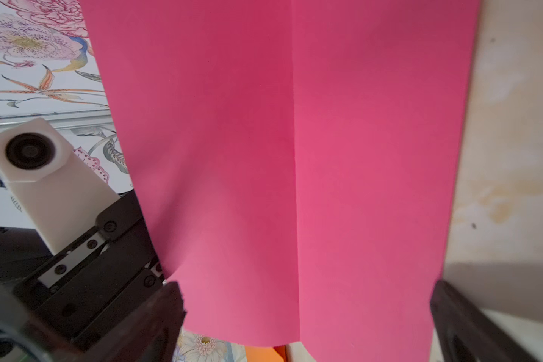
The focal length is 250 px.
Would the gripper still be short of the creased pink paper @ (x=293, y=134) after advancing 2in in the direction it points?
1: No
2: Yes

2

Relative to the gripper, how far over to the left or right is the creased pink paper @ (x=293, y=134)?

left by 0.4in

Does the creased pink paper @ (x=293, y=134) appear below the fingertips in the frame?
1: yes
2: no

2

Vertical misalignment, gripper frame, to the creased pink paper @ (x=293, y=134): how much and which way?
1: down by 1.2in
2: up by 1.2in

2

